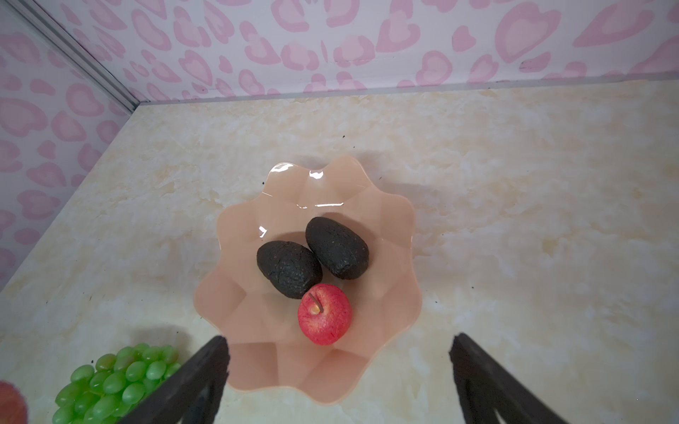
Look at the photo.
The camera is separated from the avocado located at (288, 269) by 25.8 cm.
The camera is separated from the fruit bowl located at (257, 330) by 26.8 cm.
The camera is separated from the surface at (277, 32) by 42.2 cm.
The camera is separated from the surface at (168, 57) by 52.4 cm.
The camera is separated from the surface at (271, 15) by 40.1 cm.
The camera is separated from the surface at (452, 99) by 38.8 cm.
